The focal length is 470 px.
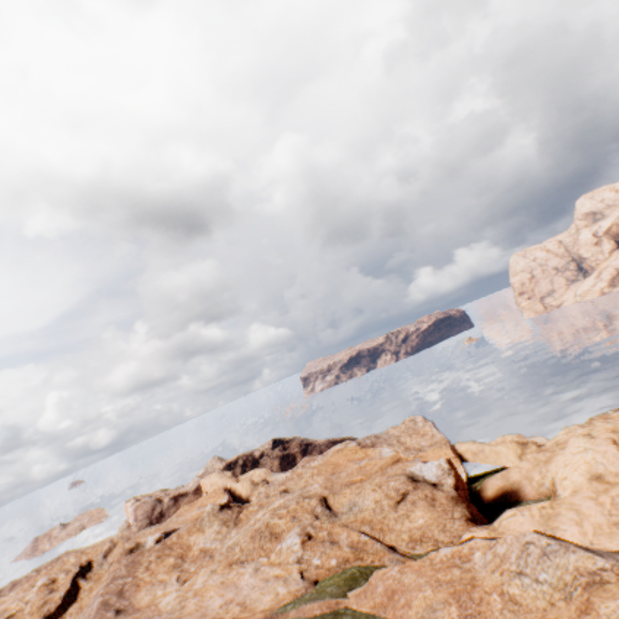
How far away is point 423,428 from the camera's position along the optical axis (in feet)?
255

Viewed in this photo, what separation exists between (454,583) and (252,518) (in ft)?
125

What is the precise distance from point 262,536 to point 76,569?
36.7 m

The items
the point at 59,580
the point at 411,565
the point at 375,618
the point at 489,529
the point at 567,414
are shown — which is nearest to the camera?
the point at 375,618

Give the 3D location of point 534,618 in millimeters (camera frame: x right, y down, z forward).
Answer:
(8744, 12205, 19312)

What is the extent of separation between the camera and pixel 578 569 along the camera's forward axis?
19.5 m

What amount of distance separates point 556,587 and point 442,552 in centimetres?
733

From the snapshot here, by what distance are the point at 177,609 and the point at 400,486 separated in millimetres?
20895

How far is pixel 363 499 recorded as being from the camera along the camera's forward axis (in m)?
45.1

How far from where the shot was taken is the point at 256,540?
44.0 metres

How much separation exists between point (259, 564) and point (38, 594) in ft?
131

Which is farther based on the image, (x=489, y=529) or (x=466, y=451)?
(x=466, y=451)

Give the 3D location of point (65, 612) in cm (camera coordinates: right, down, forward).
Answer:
(-2917, 3616, 5410)

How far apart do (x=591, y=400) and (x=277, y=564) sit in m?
65.4

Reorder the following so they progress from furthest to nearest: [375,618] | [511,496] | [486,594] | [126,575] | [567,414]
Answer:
[567,414]
[126,575]
[511,496]
[375,618]
[486,594]

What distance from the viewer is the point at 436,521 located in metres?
38.5

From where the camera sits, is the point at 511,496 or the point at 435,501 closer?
the point at 435,501

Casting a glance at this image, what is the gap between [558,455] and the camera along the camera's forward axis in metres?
46.2

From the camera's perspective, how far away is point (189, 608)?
118ft

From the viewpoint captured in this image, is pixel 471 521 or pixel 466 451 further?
pixel 466 451

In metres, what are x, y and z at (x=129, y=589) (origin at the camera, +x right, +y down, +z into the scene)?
(-18.12, 28.06, 45.93)

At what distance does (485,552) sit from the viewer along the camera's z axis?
78.6 ft

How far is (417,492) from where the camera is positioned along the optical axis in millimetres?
41530
